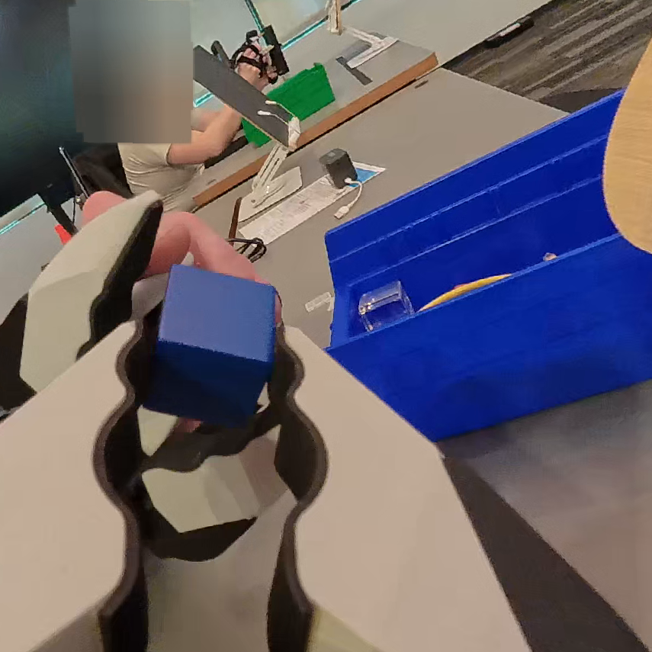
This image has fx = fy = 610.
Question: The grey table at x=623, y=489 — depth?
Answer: 339 millimeters

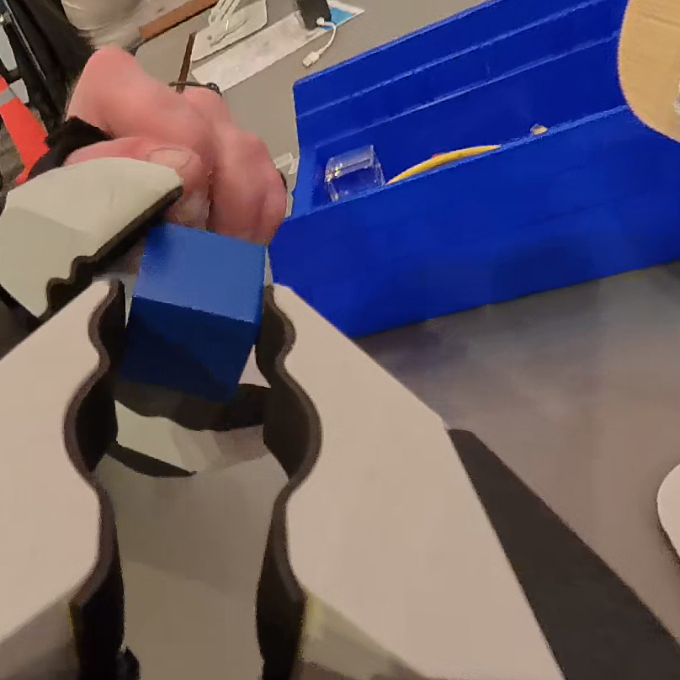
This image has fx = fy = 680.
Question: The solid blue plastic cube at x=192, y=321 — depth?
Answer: 126 millimeters

